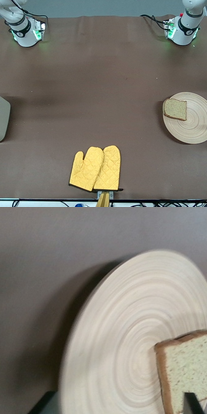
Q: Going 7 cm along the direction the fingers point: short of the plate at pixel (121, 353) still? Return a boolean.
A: true
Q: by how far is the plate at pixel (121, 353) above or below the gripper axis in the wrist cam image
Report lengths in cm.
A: up by 0.6 cm
